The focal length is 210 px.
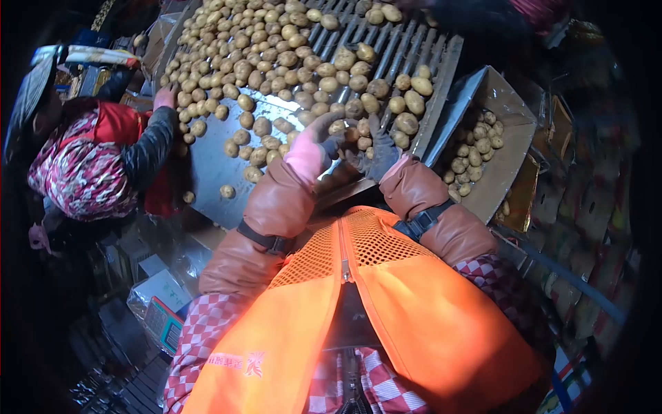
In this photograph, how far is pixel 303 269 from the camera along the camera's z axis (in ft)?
0.854

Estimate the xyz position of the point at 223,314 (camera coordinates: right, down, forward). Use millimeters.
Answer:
(-130, 147, 223)

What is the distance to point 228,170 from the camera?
59.1cm

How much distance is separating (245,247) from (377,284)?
0.204m

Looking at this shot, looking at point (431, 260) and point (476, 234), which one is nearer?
point (431, 260)

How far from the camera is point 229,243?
30.6 cm

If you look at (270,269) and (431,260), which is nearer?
(431,260)

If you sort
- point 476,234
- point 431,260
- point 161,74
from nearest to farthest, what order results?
1. point 431,260
2. point 476,234
3. point 161,74

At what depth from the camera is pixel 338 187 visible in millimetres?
506

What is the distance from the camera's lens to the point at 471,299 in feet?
0.485

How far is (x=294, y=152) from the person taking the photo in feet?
1.106

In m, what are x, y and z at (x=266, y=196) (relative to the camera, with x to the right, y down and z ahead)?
(-0.085, -0.005, 0.305)

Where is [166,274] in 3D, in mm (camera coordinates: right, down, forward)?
(-880, 418, 893)

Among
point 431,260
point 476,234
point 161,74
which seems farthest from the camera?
point 161,74

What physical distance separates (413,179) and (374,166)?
3.40 inches

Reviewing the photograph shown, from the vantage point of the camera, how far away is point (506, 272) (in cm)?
18.3

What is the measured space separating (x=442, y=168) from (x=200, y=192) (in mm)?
802

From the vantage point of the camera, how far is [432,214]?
328mm

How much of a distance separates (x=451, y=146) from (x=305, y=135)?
0.510 meters

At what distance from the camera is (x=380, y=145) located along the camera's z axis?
1.255 feet

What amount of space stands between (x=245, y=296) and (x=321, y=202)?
30.2 centimetres

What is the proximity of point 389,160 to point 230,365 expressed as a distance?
39.1 cm
